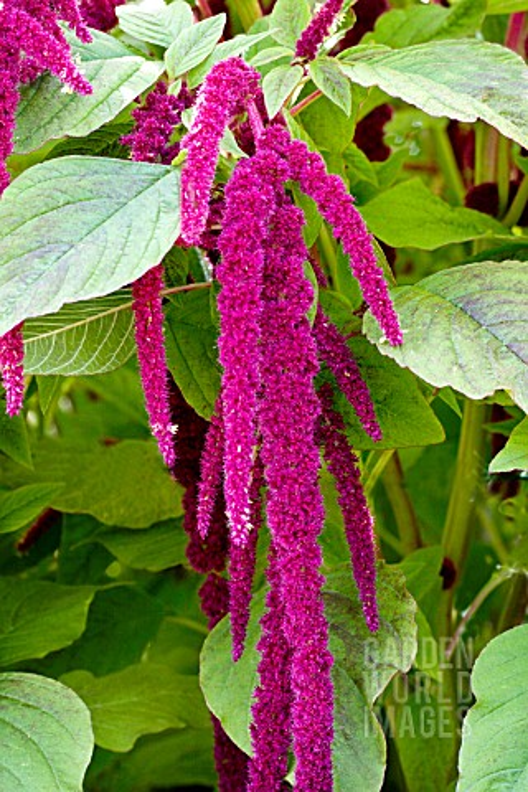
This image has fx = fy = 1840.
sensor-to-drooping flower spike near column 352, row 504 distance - 106.0 cm
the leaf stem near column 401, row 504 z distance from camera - 157.4 cm
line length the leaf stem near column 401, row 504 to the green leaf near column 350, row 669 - 42.3 cm
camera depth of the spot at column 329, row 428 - 107.1 cm
